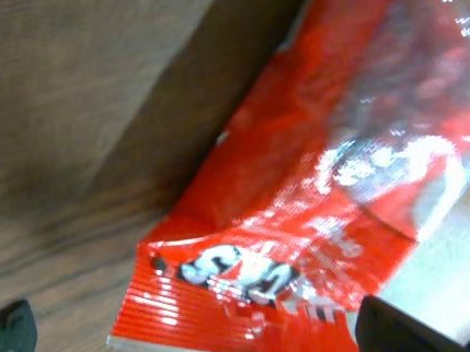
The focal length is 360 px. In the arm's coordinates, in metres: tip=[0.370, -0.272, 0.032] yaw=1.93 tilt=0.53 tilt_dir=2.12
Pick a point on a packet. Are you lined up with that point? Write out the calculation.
Packet: at (340, 168)
Spot straight below the gripper: (155, 270)
Error right in the picture ≈ 0.056 m
Error up in the picture ≈ 0.031 m
Picture right, in the arm's axes = (cos(yaw), sin(yaw)) = (cos(1.93), sin(1.93)) = (-0.352, 0.936)
Picture up, in the arm's axes = (-sin(yaw), cos(yaw)) = (-0.936, -0.352)
Move = error right × picture right + error up × picture up = 0.056 × (-0.352, 0.936) + 0.031 × (-0.936, -0.352) = (-0.049, 0.042) m
New position = tip + move = (0.370, -0.272) + (-0.049, 0.042) = (0.321, -0.230) m
Length of the move = √((-0.049)² + 0.042²) = 0.065 m
Lined up (within 0.02 m)? 0.065 ≥ 0.02, so no
